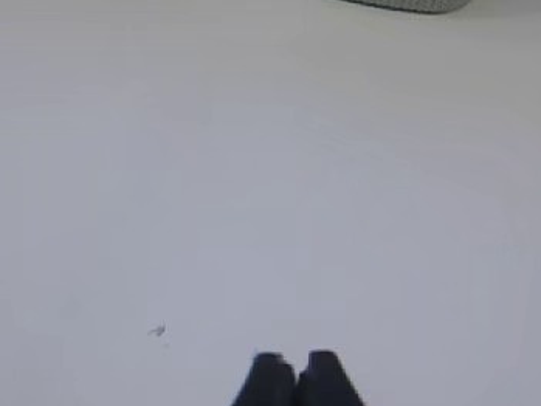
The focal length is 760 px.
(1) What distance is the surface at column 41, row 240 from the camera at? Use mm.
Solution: 407 mm
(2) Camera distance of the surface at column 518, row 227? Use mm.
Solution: 420 mm
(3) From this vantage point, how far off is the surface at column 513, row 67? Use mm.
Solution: 505 mm
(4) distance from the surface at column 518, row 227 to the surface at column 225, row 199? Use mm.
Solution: 165 mm
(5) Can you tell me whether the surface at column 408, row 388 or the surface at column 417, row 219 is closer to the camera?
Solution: the surface at column 408, row 388
